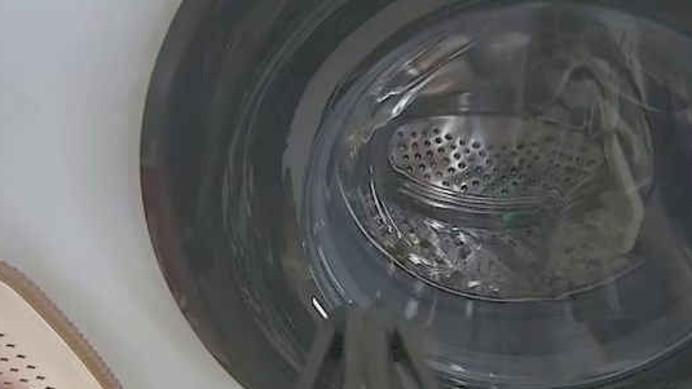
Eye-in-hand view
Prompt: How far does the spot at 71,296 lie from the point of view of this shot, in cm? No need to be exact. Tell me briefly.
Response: Approximately 56 centimetres.

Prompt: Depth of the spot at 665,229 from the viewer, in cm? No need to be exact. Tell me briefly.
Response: 44 centimetres.

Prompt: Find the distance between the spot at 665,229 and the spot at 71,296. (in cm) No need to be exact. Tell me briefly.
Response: Around 49 centimetres.

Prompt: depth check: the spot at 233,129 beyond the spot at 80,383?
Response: No.

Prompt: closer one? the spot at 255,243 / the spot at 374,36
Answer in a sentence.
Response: The spot at 374,36 is closer to the camera.

